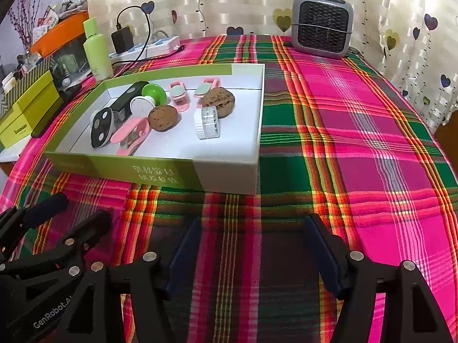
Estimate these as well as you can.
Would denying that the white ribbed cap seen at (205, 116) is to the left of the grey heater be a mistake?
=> Yes.
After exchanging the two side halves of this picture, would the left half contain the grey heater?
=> Yes.
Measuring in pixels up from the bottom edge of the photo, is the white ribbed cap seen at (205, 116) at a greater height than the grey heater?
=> No.
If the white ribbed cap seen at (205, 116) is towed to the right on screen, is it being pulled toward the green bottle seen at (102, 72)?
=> No.
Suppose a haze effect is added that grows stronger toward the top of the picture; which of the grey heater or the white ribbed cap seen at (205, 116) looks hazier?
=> The grey heater.
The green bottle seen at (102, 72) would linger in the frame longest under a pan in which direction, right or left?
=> Left.
